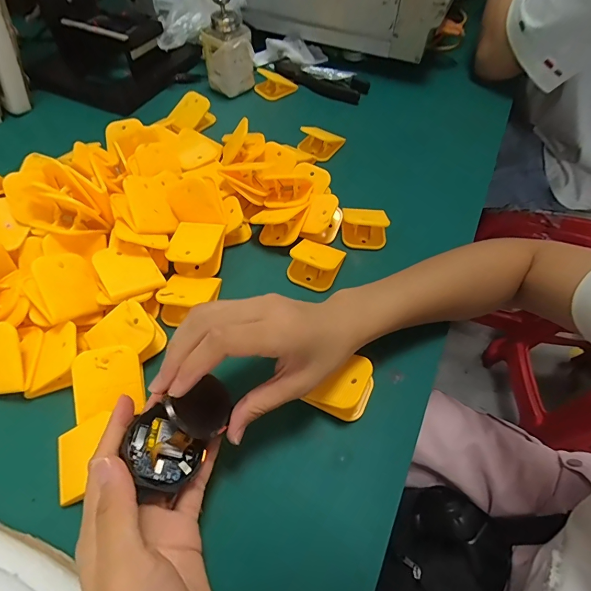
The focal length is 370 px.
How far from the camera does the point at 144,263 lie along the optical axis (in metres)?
0.334

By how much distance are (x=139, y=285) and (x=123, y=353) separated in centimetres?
6.2

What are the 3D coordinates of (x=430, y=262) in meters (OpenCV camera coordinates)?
(0.122, -0.030, 0.331)

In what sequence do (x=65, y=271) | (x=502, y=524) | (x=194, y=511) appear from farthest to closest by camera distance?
1. (x=502, y=524)
2. (x=65, y=271)
3. (x=194, y=511)

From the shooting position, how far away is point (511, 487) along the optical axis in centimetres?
39.5

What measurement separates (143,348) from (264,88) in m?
0.446

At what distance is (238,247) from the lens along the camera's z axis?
394 millimetres

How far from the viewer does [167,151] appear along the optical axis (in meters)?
0.390

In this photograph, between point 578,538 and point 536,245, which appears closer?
point 578,538

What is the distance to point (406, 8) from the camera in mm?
488

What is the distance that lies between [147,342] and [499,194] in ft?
2.495

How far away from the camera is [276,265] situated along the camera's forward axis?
38.1 centimetres

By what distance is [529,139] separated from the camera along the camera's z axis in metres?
0.673

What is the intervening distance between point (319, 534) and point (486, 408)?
38.60 inches

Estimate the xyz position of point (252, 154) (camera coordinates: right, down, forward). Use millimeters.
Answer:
(-50, -163, 423)

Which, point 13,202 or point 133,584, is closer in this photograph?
point 133,584

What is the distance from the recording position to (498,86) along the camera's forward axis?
580 mm

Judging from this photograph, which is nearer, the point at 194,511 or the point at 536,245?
the point at 194,511

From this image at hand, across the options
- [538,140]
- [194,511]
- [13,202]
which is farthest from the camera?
[538,140]

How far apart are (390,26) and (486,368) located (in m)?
0.987

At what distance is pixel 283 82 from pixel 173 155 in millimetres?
246

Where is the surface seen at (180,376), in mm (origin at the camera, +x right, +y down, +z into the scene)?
(-66, 47, 211)

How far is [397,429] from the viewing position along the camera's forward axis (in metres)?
0.293
